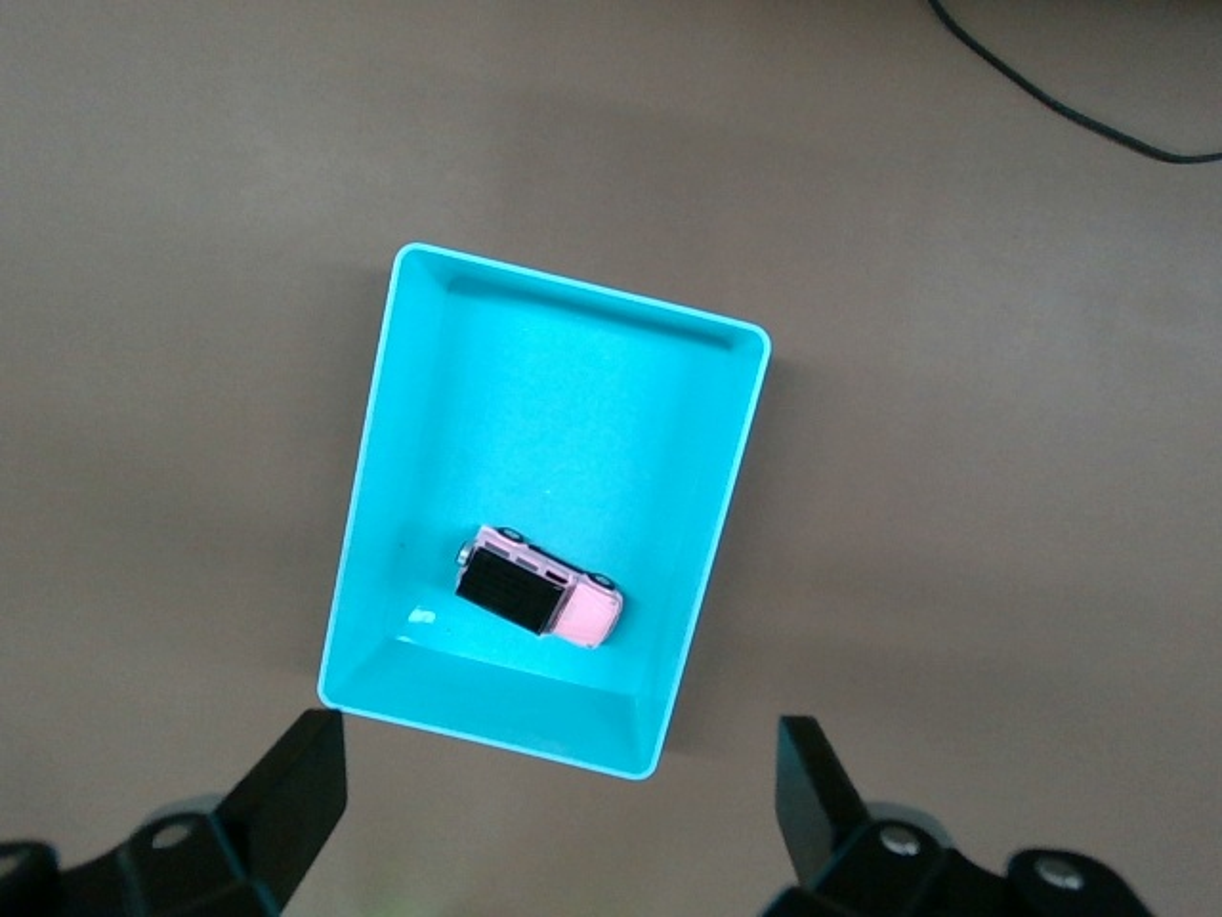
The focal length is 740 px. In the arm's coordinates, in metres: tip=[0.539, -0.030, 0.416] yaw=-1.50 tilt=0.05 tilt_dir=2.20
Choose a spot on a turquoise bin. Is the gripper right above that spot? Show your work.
Turquoise bin: pixel (569, 411)
Spot straight below the gripper: (616, 464)
Offset right in the image: about -0.036 m
Offset up in the image: about 0.041 m
Image right, in the arm's axes = (cos(yaw), sin(yaw)) = (cos(-1.50), sin(-1.50)) = (0.071, -0.997)
Image up, in the arm's axes = (-sin(yaw), cos(yaw)) = (0.997, 0.071)
Move = offset right * image right + offset up * image up = -0.036 * (0.071, -0.997) + 0.041 * (0.997, 0.071) = (0.038, 0.039) m
Goal = tip + move = (0.539, -0.030) + (0.038, 0.039) = (0.577, 0.009) m
Length of the move = sqrt(0.038^2 + 0.039^2) = 0.054 m
Lined up (within 0.02 m)? 0.054 >= 0.02, so no
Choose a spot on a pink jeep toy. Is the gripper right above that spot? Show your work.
Pink jeep toy: pixel (510, 577)
Spot straight below the gripper: (616, 464)
Offset right in the image: about -0.077 m
Offset up in the image: about -0.075 m
Image right, in the arm's axes = (cos(yaw), sin(yaw)) = (cos(-1.50), sin(-1.50)) = (0.071, -0.997)
Image up, in the arm's axes = (-sin(yaw), cos(yaw)) = (0.997, 0.071)
Move = offset right * image right + offset up * image up = -0.077 * (0.071, -0.997) + (-0.075) * (0.997, 0.071) = (-0.080, 0.071) m
Goal = tip + move = (0.539, -0.030) + (-0.080, 0.071) = (0.459, 0.041) m
Length of the move = sqrt((-0.080)^2 + 0.071^2) = 0.107 m
Lined up (within 0.02 m)? 0.107 >= 0.02, so no
